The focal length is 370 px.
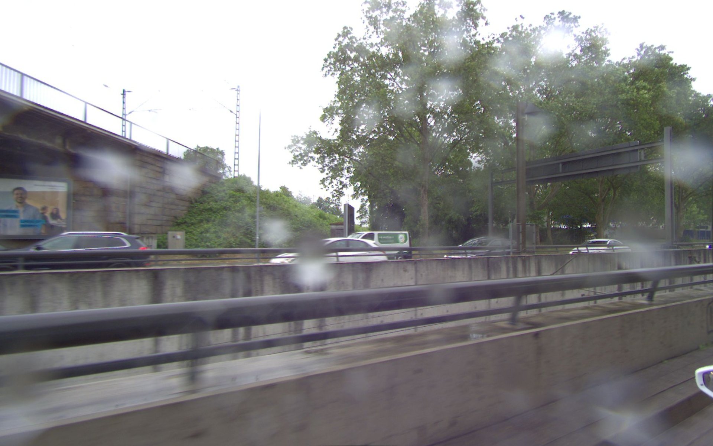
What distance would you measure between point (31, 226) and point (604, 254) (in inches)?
1086

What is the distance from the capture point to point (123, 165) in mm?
19913

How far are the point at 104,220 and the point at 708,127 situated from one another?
4798cm

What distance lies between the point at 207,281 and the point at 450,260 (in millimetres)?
8046

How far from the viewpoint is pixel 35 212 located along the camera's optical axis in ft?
55.9

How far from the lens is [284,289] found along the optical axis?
9898mm

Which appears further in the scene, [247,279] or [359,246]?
[359,246]

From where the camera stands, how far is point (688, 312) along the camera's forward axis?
4372mm

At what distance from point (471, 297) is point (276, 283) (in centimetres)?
742

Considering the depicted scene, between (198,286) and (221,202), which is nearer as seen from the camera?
(198,286)

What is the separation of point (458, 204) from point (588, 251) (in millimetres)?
31630

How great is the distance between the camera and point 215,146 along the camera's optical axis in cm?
5792

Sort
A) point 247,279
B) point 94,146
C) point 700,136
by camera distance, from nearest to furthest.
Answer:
point 247,279, point 94,146, point 700,136

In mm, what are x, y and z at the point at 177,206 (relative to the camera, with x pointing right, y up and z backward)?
(-11940, 1204, -24059)

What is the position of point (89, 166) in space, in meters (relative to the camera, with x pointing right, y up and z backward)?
(-13.56, 2.86, -18.38)

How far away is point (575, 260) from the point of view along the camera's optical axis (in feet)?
55.8

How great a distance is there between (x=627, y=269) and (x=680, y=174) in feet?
162

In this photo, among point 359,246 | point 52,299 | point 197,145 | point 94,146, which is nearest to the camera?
point 52,299

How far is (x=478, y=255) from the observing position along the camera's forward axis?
1367cm

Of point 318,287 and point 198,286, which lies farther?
point 318,287

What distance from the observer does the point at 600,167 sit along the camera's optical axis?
2519 centimetres

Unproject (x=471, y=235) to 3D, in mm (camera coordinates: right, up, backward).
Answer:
(16721, -1463, -54257)

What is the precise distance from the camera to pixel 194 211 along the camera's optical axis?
24767mm
